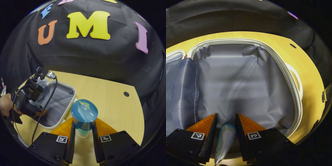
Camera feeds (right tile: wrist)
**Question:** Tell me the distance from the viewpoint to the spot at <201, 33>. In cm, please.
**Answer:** About 22.9 cm.

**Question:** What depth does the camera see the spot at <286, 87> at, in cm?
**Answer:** 14.6 cm.

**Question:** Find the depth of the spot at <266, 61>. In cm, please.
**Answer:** It's roughly 18.7 cm from the lens.

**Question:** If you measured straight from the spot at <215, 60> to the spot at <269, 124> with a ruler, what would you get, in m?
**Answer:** I'd say 0.231 m.

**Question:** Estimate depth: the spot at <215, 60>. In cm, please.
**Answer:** Roughly 17.3 cm.

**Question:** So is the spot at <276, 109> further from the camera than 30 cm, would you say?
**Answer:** No.

